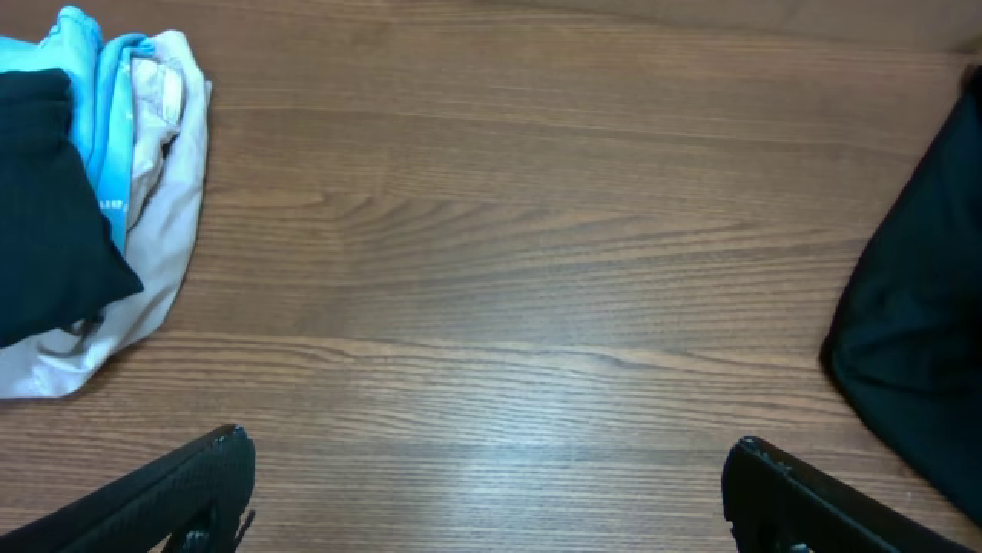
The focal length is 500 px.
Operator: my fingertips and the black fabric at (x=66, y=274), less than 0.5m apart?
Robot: yes
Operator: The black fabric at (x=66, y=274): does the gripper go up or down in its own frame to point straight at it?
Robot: down
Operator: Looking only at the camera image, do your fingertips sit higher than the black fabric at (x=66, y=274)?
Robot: no
